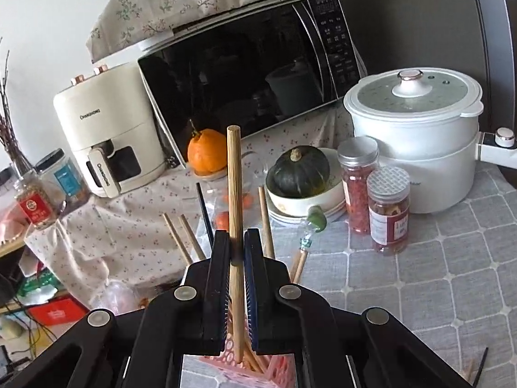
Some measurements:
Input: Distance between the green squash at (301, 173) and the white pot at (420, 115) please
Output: About 21.1 centimeters.
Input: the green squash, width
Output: My estimate is 10.5 centimeters.
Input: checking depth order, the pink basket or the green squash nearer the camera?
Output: The pink basket sits closer.
